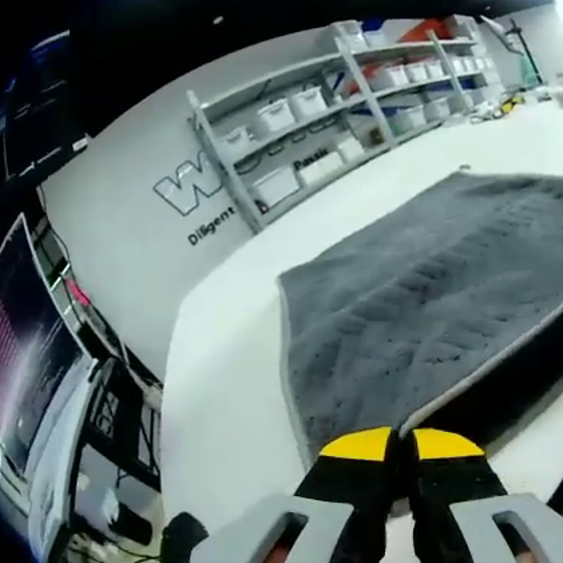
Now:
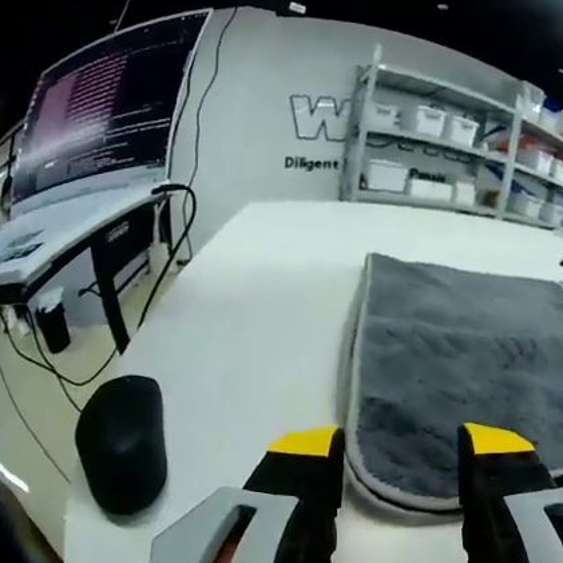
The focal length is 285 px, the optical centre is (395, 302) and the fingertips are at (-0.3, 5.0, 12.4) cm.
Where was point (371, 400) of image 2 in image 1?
[311, 420]
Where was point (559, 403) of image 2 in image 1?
[490, 299]
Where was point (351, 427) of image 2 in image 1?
[305, 454]
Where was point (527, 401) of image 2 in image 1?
[455, 322]
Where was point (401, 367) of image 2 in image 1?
[326, 371]
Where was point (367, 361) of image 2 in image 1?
[298, 387]
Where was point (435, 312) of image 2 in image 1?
[343, 294]
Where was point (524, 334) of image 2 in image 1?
[434, 252]
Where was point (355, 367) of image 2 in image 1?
[291, 398]
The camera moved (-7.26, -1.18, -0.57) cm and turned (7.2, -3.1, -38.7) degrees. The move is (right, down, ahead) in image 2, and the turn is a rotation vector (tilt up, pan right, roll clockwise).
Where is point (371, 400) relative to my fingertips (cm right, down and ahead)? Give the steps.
Match in image 1: (311, 420)
Lens distortion: too large to triangulate
Estimated depth ≈ 16.9 cm
Right of the camera ≈ -1.5 cm
Down from the camera ≈ 6.1 cm
From the fingertips = (right, down, depth) − fingertips = (-1.5, 6.1, 16.9) − (-0.3, 5.0, 12.4) = (-1.2, 1.1, 4.5) cm
If I closed now, would that point be between the fingertips? no
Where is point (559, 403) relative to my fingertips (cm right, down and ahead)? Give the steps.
Match in image 1: (490, 299)
Lens distortion: too large to triangulate
Estimated depth ≈ 18.2 cm
Right of the camera ≈ 12.6 cm
Down from the camera ≈ 7.7 cm
From the fingertips = (right, down, depth) − fingertips = (12.6, 7.7, 18.2) − (-0.3, 5.0, 12.4) = (12.9, 2.7, 5.8) cm
If I closed now, would that point be between the fingertips? no
